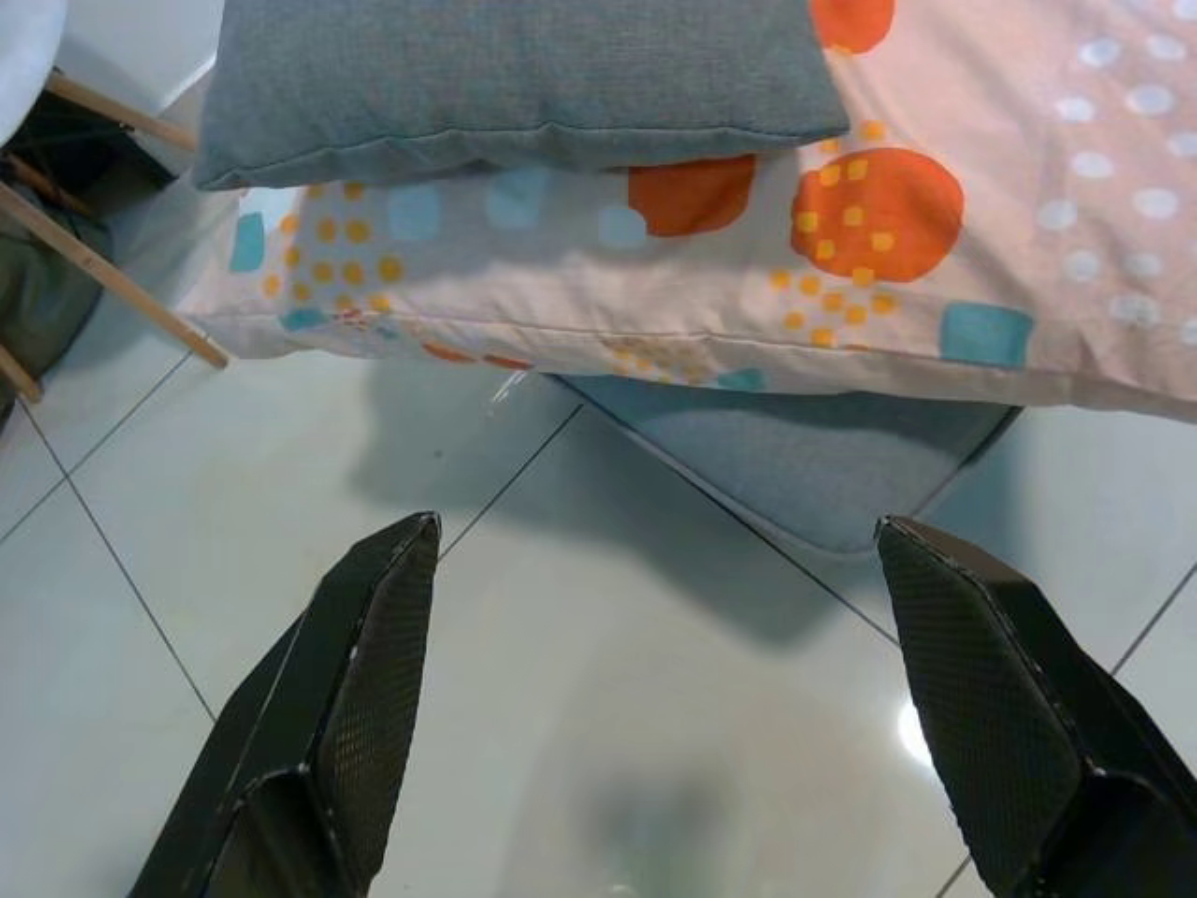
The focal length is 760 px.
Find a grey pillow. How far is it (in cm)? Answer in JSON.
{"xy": [517, 85], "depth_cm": 30.5}
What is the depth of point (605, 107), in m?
0.303
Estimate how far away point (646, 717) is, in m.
0.788
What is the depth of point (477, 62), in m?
0.304
